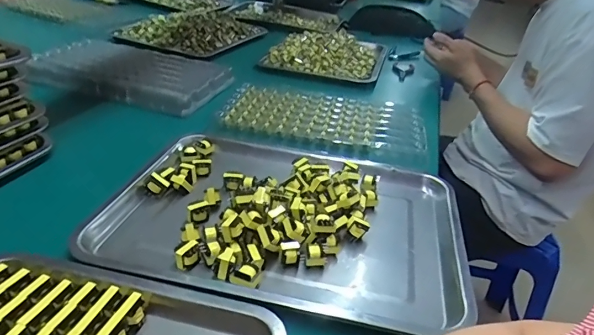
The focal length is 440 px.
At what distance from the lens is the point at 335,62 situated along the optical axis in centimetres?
102.3

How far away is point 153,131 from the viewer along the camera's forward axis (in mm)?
737

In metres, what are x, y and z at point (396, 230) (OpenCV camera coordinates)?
(0.118, 0.074, 0.518)

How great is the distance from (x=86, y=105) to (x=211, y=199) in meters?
0.404

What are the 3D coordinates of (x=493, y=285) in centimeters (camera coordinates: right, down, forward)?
(63.3, 38.0, 140.8)

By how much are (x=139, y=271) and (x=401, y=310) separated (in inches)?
9.48

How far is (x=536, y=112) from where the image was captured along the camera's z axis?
803mm

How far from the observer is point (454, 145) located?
1.098m

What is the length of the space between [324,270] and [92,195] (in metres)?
0.463

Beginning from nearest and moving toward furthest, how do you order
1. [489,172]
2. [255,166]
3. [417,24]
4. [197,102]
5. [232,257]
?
[232,257] → [255,166] → [197,102] → [489,172] → [417,24]

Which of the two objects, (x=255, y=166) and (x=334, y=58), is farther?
(x=334, y=58)

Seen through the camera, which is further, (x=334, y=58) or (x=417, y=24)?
(x=417, y=24)

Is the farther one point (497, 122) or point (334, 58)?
point (334, 58)

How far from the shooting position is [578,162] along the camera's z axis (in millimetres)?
800

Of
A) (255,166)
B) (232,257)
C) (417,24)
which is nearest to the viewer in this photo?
(232,257)

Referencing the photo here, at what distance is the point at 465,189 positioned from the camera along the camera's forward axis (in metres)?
1.008

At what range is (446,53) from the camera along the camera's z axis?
0.961 meters

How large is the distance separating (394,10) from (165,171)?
3.685 ft

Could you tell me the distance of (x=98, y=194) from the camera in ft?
2.386

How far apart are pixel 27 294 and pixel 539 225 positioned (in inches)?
37.31

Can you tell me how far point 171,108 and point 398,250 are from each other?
0.457 metres

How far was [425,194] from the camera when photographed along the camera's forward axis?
59.1 cm

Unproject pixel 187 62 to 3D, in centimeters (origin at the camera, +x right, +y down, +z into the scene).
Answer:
(-22.1, -21.4, 88.6)
